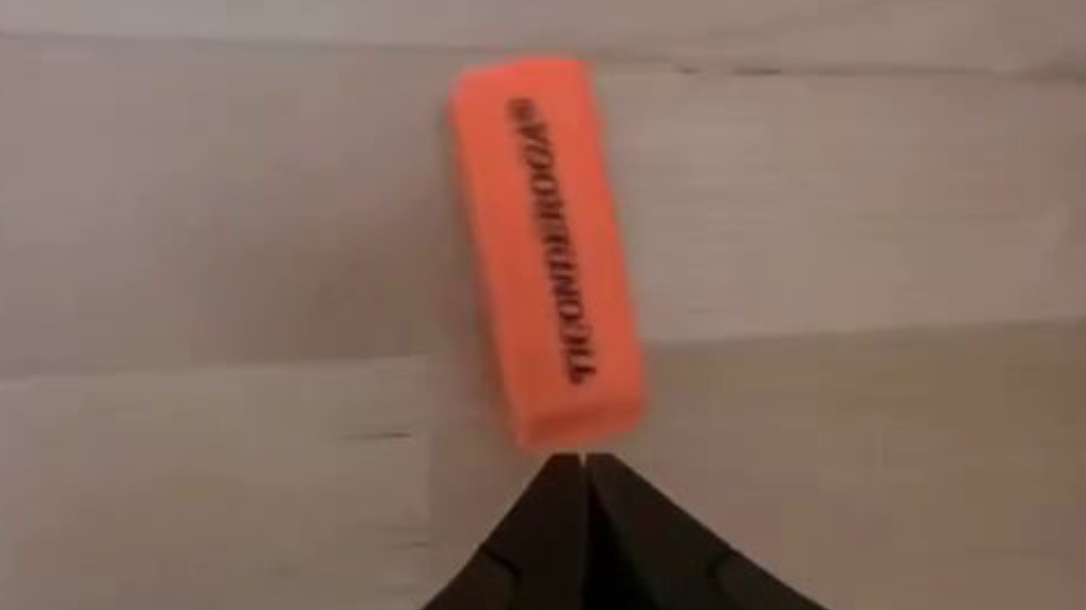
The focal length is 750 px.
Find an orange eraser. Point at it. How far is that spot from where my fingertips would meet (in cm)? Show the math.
Where the fingertips would meet: at (590, 486), depth ≈ 10.9 cm
Orange eraser: at (546, 253), depth ≈ 11.3 cm
Ahead = object depth - fingertip depth = 11.3 - 10.9 = 0.4 cm
Right of the fingertips ≈ -0.6 cm
Down from the fingertips ≈ -3.4 cm
Distance = √(ahead² + right² + down²) = √(0.4² + (-0.6)² + (-3.4)²) = 3.5 cm
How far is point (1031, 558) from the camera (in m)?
0.15
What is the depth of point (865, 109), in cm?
13.3
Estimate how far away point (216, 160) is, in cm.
10.8
